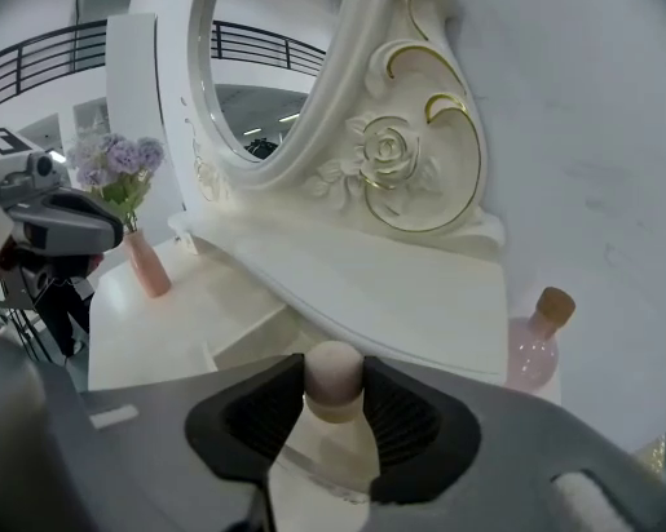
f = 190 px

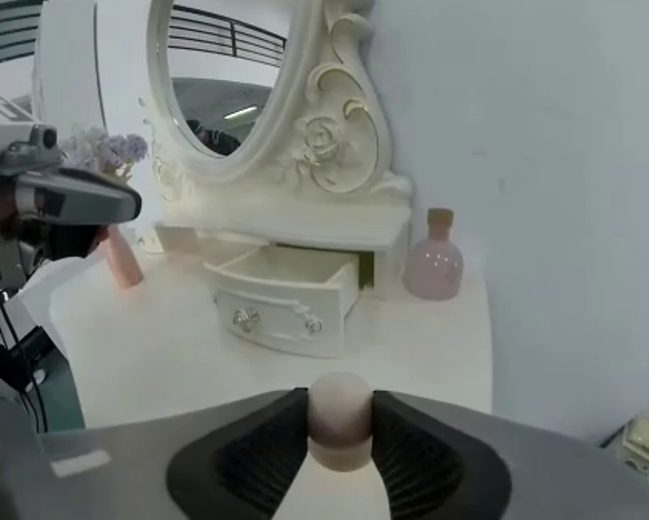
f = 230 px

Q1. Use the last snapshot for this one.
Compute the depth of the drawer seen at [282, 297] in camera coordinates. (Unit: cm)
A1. Approximately 20.3 cm.

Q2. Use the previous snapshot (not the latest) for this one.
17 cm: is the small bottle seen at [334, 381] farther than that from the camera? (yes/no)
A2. No.

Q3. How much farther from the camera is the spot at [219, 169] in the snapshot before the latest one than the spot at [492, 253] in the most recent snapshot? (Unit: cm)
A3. 9.2 cm.

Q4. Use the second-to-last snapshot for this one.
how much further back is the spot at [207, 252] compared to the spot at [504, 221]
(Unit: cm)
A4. Approximately 28.3 cm.

